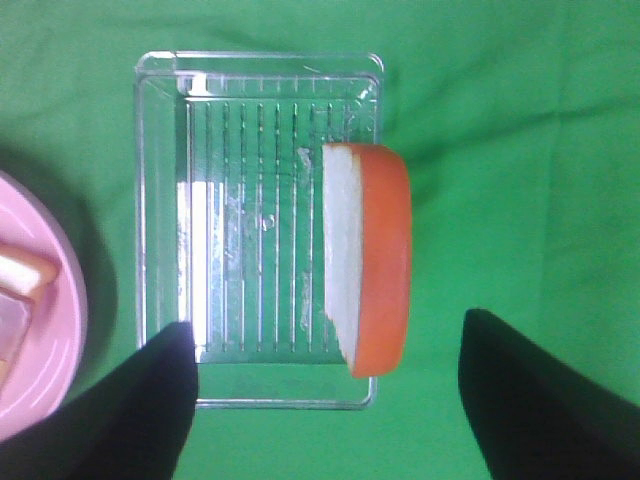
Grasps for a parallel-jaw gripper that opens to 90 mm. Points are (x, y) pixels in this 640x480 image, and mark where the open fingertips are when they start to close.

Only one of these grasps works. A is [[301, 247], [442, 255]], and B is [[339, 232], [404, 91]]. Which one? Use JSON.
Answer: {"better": "A", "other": "finger_hits_object"}

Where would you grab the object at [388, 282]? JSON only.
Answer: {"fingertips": [[318, 258], [426, 258]]}

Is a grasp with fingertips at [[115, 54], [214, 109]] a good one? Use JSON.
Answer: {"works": true}

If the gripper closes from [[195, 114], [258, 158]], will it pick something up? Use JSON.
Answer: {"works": false, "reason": "misses"}

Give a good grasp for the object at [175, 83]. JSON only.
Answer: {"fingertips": [[137, 63], [184, 100]]}

